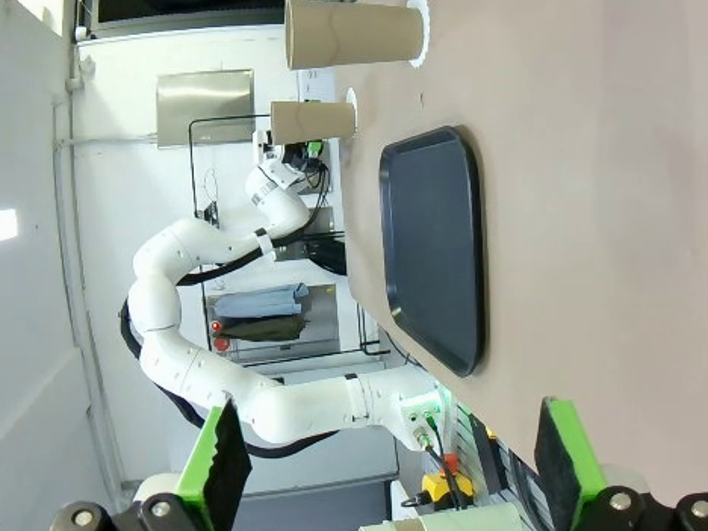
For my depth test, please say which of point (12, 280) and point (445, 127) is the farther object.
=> point (12, 280)
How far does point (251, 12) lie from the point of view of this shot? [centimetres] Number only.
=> 431
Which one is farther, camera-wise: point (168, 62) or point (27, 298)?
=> point (168, 62)
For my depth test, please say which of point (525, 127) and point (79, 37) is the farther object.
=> point (79, 37)
